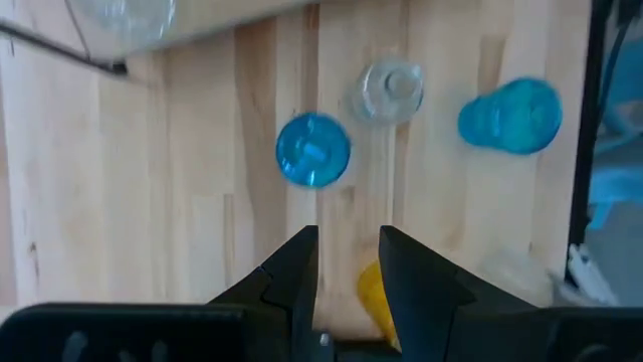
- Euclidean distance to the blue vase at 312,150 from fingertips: 16.2 cm
